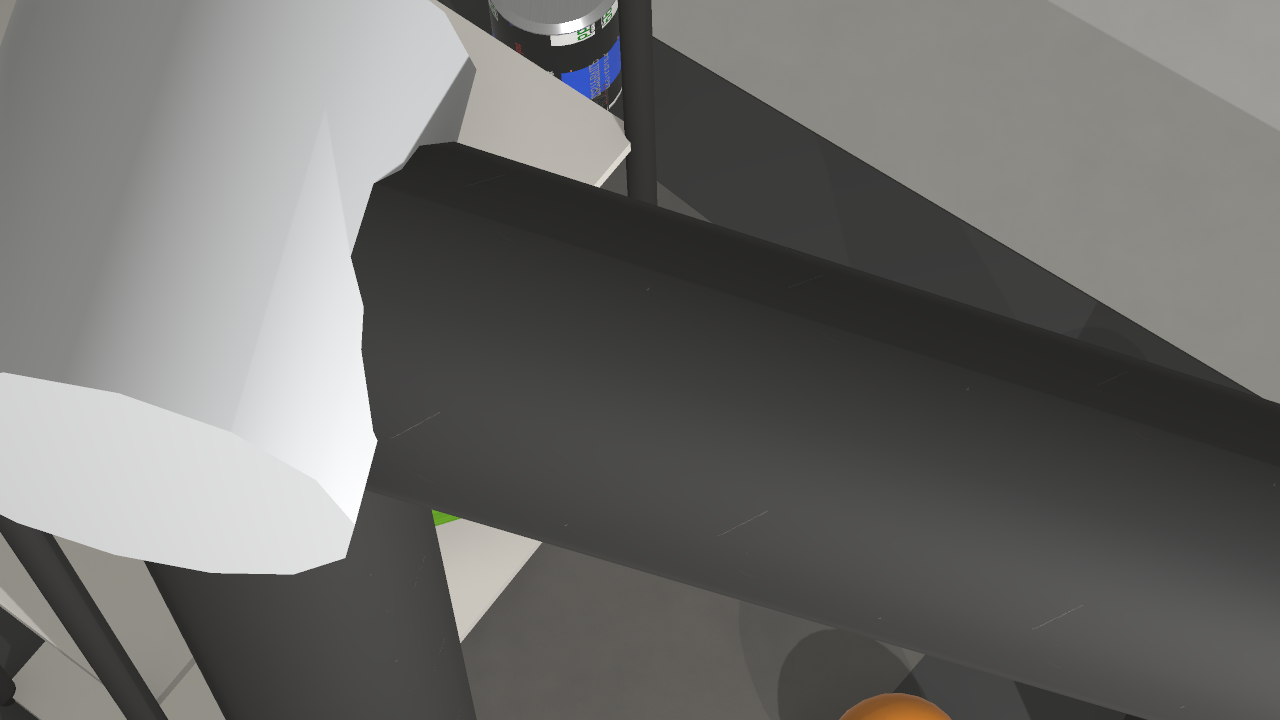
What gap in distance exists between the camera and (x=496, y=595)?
139.9cm

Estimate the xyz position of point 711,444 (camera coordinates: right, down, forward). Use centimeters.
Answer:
(1.6, 1.9, 59.0)

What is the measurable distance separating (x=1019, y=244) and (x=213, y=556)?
1666mm

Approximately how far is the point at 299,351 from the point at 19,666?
0.885m

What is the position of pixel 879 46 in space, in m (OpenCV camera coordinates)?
(0.209, -0.274, 2.310)

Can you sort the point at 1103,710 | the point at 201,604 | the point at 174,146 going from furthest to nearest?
1. the point at 1103,710
2. the point at 201,604
3. the point at 174,146

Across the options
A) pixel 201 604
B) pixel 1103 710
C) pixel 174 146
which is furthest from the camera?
pixel 1103 710

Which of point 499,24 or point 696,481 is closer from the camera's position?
point 696,481

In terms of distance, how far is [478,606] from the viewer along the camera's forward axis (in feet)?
4.572

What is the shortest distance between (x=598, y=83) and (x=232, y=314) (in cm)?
94.6

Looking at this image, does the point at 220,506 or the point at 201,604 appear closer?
the point at 220,506

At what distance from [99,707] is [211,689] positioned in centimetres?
56.8

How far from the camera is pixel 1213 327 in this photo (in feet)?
7.192

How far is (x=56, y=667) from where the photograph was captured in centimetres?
138.4

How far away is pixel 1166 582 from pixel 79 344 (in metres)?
0.251

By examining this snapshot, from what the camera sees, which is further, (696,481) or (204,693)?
(204,693)

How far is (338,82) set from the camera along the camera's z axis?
0.579 m

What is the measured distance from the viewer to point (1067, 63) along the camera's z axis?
2299 millimetres

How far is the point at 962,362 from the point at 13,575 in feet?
1.932

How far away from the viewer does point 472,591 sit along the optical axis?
139.7 centimetres

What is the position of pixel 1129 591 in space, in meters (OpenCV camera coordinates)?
(0.113, 0.053, 0.607)

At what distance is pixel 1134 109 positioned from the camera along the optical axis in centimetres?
227.9

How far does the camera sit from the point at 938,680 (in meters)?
1.380
